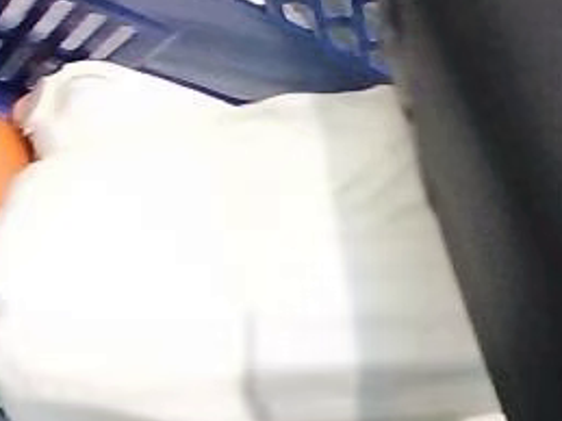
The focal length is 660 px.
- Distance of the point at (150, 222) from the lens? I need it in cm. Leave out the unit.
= 10.1
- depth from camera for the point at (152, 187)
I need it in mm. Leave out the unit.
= 104
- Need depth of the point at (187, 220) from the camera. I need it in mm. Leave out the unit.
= 100
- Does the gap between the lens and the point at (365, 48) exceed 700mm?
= no
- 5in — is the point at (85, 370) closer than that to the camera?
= yes
